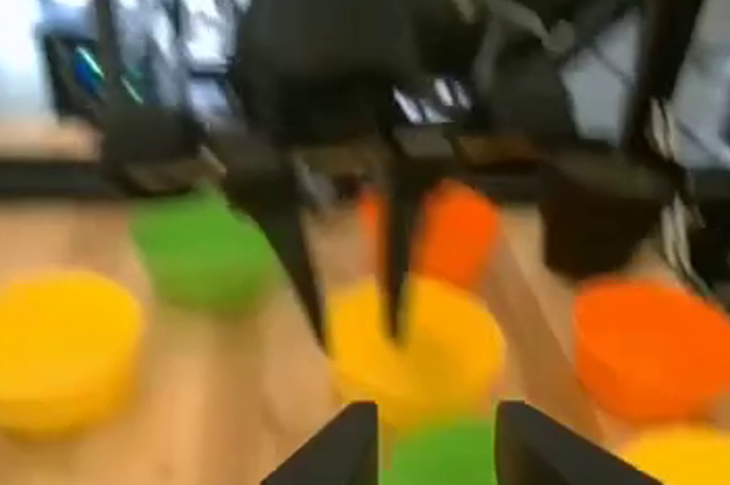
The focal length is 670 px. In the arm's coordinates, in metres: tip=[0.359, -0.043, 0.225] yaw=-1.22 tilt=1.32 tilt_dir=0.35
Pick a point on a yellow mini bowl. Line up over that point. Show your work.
Yellow mini bowl: pixel (40, 340)
Where the gripper would land: below the image
Offset right in the image ~ -0.241 m
Offset up in the image ~ 0.288 m
Image right, in the arm's axes = (cos(yaw), sin(yaw)) = (cos(-1.22), sin(-1.22)) = (0.344, -0.939)
Image up, in the arm's axes = (-sin(yaw), cos(yaw)) = (0.939, 0.344)
Move = offset right * image right + offset up * image up = -0.241 * (0.344, -0.939) + 0.288 * (0.939, 0.344) = (0.188, 0.325) m
Target = tip + move = (0.359, -0.043) + (0.188, 0.325) = (0.547, 0.282) m
Distance to move = sqrt(0.188**2 + 0.325**2) = 0.375 m
Lined up to begin with (within 0.02 m)? 0.375 >= 0.02, so no
